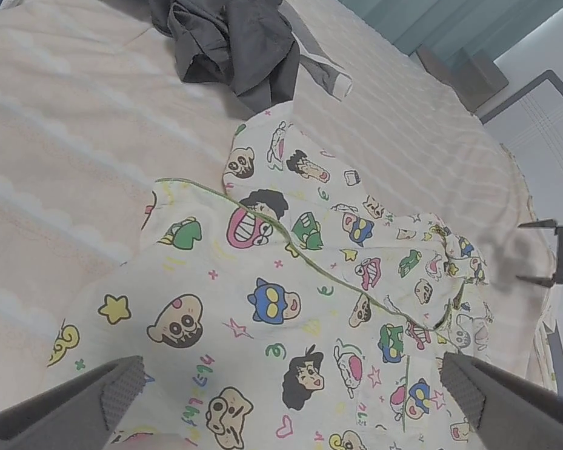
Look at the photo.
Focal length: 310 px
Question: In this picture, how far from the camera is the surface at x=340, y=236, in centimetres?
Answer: 38.7 cm

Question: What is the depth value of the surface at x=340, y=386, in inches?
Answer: 11.5 in

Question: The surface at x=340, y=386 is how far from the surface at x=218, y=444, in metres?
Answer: 0.131 m

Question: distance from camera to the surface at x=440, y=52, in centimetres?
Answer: 144.2 cm

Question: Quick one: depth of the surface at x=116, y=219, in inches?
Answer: 10.1 in

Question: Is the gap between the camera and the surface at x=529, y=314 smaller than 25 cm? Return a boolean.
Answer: false

